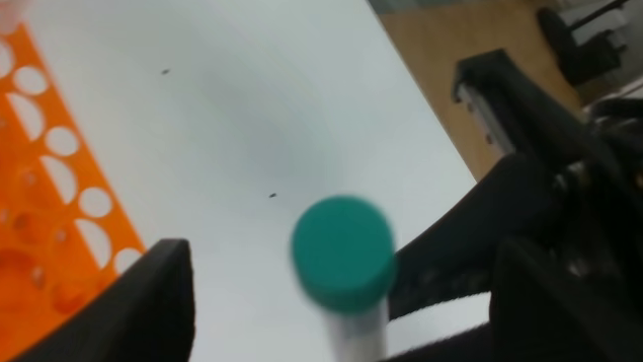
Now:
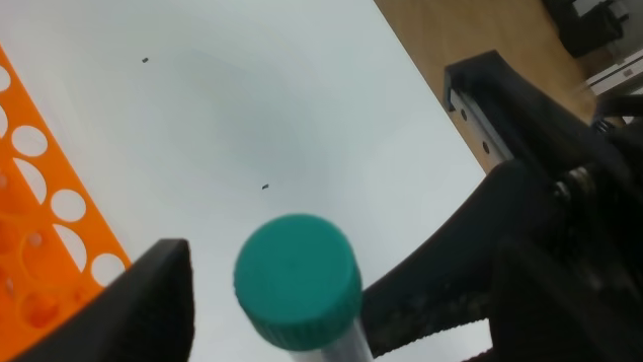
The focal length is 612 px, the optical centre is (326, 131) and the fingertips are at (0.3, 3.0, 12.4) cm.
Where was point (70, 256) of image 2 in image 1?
[91, 250]
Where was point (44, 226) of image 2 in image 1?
[71, 221]
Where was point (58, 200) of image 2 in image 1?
[86, 197]
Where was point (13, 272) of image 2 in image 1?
[42, 262]
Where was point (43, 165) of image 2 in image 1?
[73, 164]
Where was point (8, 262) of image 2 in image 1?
[37, 252]
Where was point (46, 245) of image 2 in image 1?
[70, 240]
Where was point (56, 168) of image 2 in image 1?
[86, 167]
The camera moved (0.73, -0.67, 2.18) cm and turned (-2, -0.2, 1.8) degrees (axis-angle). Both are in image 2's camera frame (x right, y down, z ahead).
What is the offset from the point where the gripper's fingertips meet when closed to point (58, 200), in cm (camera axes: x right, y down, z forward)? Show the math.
Same point in image 1: (86, 197)
Lens distortion: small
Without the rotation = (86, 197) rotated by (2, 0.2, -1.8) degrees = (91, 183)
Shift in x = 91 − 58 = 33 px
Pixels from centre = 91 − 326 = -235 px
Depth = (focal length × move right − pixels from centre × move ahead) / shift = (612 × 0.73 − (-235) × 2.18) / 33 = (446.76 − (-512.3)) / 33 = 959.06 / 33 = 29.1 cm
Right of the camera ≈ -12.6 cm
Down from the camera ≈ 3.2 cm
From the fingertips = (right, down, depth) − fingertips = (-12.6, 3.2, 29.1) − (0.3, 3.0, 12.4) = (-12.9, 0.2, 16.7) cm
Is that point where the fingertips would close? no
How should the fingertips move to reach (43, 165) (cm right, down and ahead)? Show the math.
Same point in image 1: (73, 164)
Lens distortion: small
Without the rotation = (73, 164) rotated by (2, 0.2, -1.8) degrees = (77, 150)
Shift in x = 77 − 43 = 34 px
Pixels from centre = 77 − 326 = -249 px
Depth = (focal length × move right − pixels from centre × move ahead) / shift = (612 × 0.73 − (-249) × 2.18) / 34 = (446.76 − (-542.82)) / 34 = 989.58 / 34 = 29.1 cm
Right of the camera ≈ -13.3 cm
Down from the camera ≈ 1.6 cm
From the fingertips = (right, down, depth) − fingertips = (-13.3, 1.6, 29.1) − (0.3, 3.0, 12.4) = (-13.6, -1.4, 16.7) cm
Is that point where the fingertips would close? no
